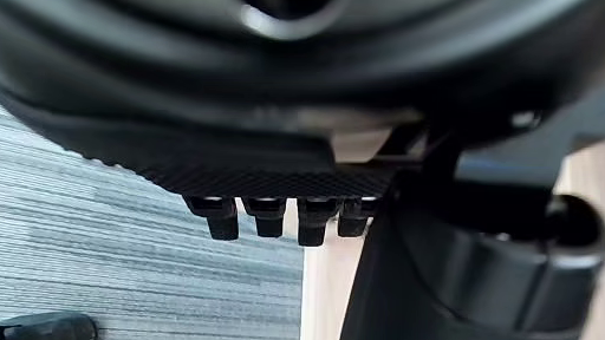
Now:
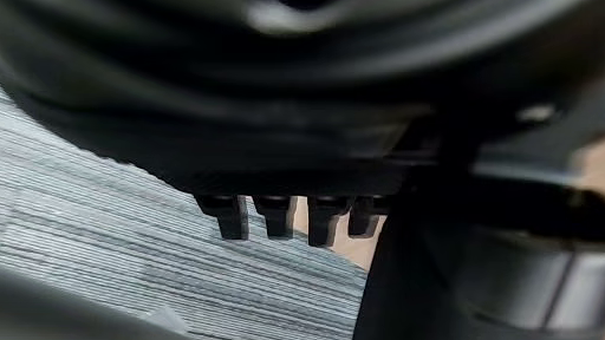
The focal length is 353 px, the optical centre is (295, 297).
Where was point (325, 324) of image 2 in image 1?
[220, 267]
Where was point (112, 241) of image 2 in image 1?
out of view
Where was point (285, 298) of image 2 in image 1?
[177, 247]
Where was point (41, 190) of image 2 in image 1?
out of view
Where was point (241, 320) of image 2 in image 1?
[135, 271]
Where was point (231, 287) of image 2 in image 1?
[121, 242]
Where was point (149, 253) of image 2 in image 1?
[33, 217]
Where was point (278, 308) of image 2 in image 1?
[171, 257]
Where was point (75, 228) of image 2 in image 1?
out of view
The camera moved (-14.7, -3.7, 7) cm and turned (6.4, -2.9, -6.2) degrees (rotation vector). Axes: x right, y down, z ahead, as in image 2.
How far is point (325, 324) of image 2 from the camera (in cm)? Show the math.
Match in image 1: (220, 267)
Lens distortion: small
Corrected for the turn = (220, 267) rotated by (-6.4, 2.9, 6.2) degrees = (240, 300)
Disparity in x = 240 − 325 = -85 px
Pixels from centre = 240 − 295 = -55 px
Depth = (focal length × move right − pixels from centre × move ahead) / disparity = (353 × (-14.7) − (-55) × 7) / (-85) = (-5189.1 − (-385)) / (-85) = -4804.1 / (-85) = 56.5 cm
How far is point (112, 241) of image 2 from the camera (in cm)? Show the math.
Match in image 1: out of view, so can't triangulate
Depth by eye ≈ 45.6 cm
